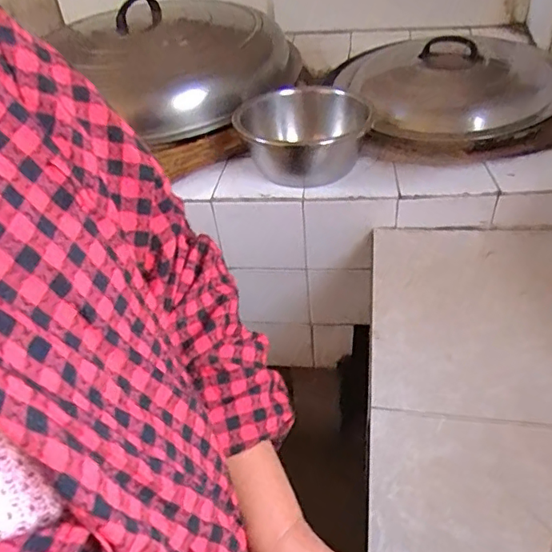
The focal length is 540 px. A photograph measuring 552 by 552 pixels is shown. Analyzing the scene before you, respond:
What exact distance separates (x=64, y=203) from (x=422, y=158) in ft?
2.538

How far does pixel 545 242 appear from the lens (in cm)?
83.6

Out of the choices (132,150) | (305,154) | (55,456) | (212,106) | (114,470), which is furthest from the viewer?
(212,106)

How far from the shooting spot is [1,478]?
200 mm

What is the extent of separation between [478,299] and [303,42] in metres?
0.904

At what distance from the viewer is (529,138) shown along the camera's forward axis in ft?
3.044

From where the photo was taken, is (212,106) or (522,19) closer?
(212,106)

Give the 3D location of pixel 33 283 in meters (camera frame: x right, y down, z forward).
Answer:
(-0.099, 0.003, 0.221)

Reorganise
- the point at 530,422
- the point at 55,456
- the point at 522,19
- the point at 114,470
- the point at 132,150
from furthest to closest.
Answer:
1. the point at 522,19
2. the point at 530,422
3. the point at 132,150
4. the point at 114,470
5. the point at 55,456

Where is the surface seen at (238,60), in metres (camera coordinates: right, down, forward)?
(-0.079, -0.446, 1.115)

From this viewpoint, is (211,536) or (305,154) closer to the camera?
(211,536)

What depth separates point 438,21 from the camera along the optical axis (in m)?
1.395

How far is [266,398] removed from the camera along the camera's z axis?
353 mm

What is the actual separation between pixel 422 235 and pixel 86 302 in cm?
71.1

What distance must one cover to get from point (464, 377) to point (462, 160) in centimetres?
40.5

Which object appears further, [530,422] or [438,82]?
[438,82]

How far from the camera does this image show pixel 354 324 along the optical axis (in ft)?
3.498

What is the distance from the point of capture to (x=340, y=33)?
1.375 metres

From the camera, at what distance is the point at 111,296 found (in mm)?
255

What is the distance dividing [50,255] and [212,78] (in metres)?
0.920

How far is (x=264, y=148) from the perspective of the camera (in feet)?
2.835

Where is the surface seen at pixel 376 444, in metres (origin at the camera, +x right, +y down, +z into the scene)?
(0.112, 0.188, 0.601)

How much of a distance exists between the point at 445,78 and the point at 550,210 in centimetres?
32.5
